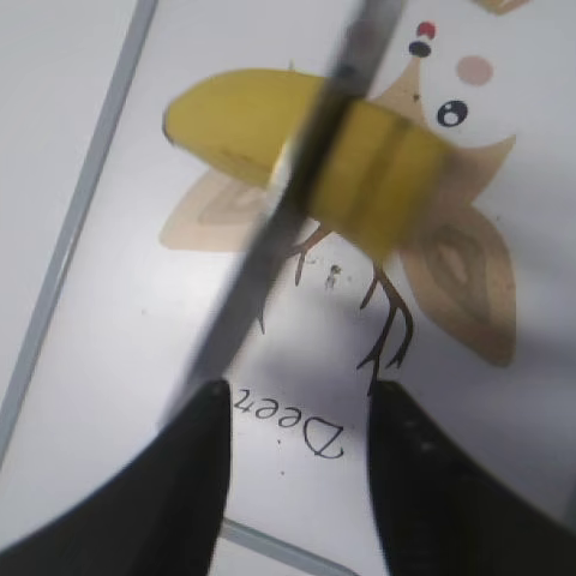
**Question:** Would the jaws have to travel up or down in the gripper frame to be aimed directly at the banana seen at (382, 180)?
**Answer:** up

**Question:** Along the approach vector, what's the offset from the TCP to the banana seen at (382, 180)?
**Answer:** 88 millimetres

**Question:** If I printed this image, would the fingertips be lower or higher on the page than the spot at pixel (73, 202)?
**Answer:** lower

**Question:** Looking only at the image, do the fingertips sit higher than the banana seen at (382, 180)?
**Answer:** no

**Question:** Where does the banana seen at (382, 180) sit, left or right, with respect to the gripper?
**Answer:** right

